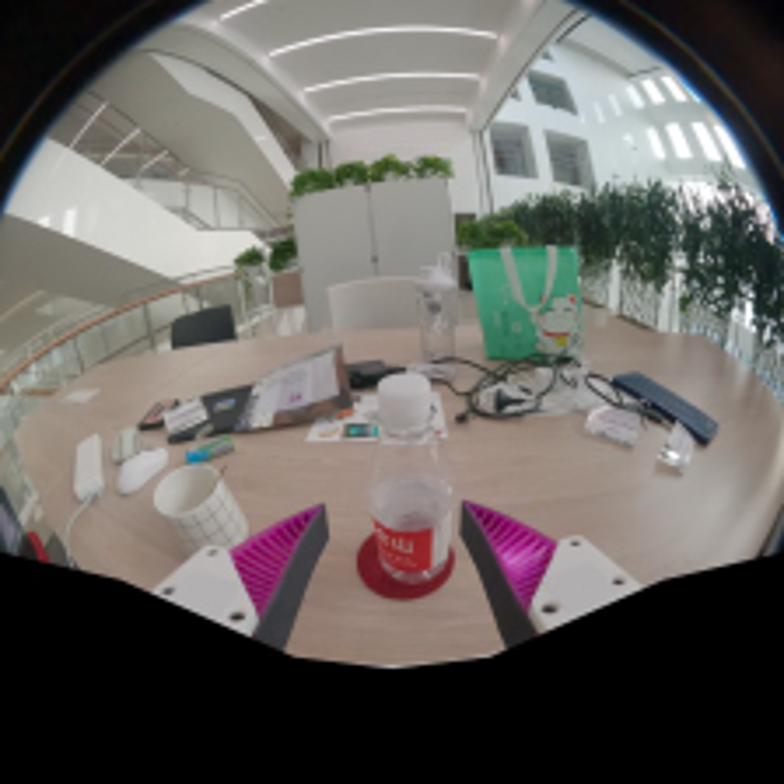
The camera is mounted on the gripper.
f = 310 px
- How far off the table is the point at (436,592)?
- Its height is 0.0 centimeters.
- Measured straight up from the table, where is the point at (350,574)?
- It's 0.0 centimeters up.
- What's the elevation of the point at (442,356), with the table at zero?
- It's 2.4 centimeters up.
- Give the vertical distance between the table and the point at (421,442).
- Its height is 14.7 centimeters.
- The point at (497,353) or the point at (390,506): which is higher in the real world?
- It's the point at (390,506).
